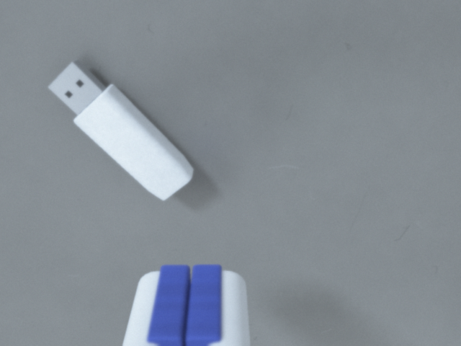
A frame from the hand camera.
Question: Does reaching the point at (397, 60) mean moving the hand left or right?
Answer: Right

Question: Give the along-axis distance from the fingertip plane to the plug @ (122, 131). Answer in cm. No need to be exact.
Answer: 3 centimeters

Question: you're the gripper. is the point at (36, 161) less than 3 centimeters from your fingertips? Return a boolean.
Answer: False

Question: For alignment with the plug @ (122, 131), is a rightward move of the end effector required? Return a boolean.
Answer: False

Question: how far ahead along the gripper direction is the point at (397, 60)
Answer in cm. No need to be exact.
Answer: 4 centimeters

